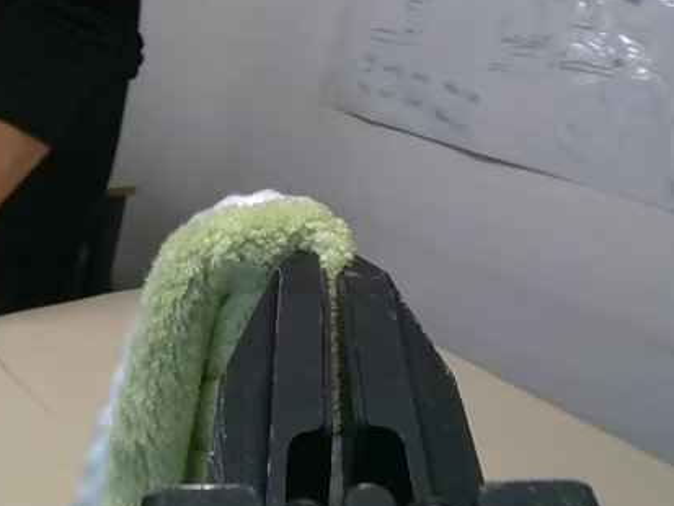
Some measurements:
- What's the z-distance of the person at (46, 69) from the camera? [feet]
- approx. 2.3 ft
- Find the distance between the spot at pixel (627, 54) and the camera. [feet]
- approx. 4.3 ft
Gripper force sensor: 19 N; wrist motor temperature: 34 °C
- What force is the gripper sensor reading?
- 19 N
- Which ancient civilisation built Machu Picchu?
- Machu Picchu was built by the Inca.
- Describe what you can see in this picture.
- A black gripper pinches a fluffy light green cloth above a beige surface, with a pale wall, a posted sheet with writing and part of a person in dark clothes behind it.
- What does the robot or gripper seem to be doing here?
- Handling a piece of cloth
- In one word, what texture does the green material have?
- Fluffy
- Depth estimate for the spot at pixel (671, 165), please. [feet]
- approx. 4.2 ft
